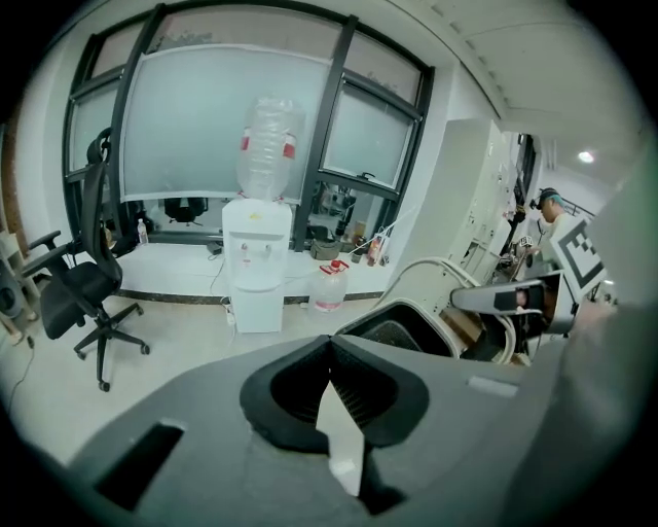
depth of the spot at pixel 322,258: 132.7 cm
farther from lens, the container located at 406,331 or the spot at pixel 296,283: The spot at pixel 296,283
sensor-to-spot at pixel 297,303 distance: 132.9 cm
the spot at pixel 283,226 camera distance: 67.2 cm
sensor-to-spot at pixel 224,157 distance: 87.7 cm
farther object (the spot at pixel 216,355 | the spot at pixel 238,149): The spot at pixel 238,149
